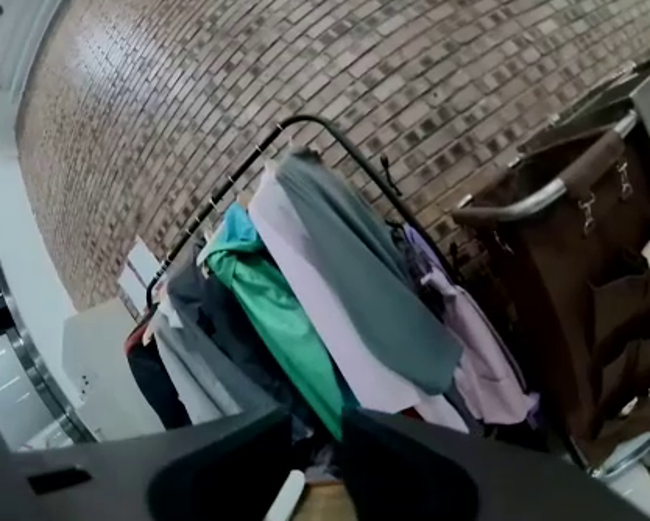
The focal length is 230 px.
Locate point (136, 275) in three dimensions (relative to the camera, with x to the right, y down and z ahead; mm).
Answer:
(-1102, 63, 1152)

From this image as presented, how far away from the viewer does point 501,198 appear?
58.8 centimetres

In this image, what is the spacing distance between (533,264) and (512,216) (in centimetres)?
9.9

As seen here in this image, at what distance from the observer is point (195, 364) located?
61.5cm

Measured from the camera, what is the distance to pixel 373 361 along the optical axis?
1.289 ft

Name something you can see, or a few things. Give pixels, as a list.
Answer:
- slipper (275, 515)
- brown housekeeping cart (580, 281)

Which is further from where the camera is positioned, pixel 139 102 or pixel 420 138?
pixel 139 102

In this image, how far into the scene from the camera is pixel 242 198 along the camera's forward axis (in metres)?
0.631

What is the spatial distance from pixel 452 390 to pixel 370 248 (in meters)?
0.433

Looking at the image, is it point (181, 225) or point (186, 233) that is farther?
point (181, 225)

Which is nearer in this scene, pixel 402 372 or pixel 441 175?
pixel 402 372

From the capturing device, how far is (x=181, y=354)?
0.605 metres

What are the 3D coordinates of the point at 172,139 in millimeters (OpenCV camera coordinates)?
(-681, -565, 908)

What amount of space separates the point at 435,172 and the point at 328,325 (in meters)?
0.619

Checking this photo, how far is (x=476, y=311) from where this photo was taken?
0.450 meters

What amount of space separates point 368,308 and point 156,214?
115.2 cm

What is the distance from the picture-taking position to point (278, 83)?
76.1 centimetres

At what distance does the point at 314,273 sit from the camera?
0.394m
